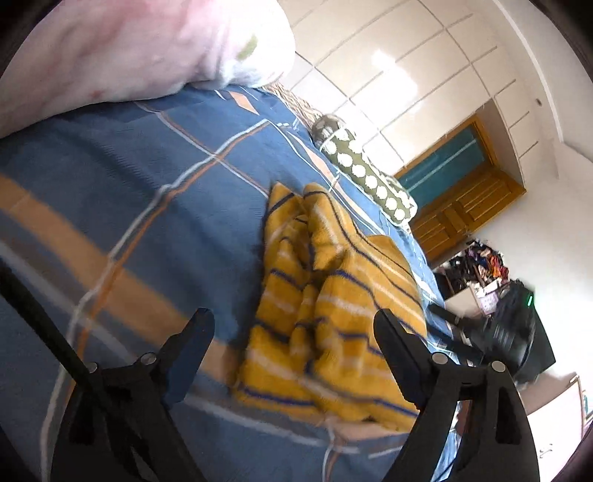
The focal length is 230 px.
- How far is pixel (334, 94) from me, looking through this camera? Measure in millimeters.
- Roughly 1614 mm.
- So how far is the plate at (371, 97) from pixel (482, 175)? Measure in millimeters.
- Not in the image.
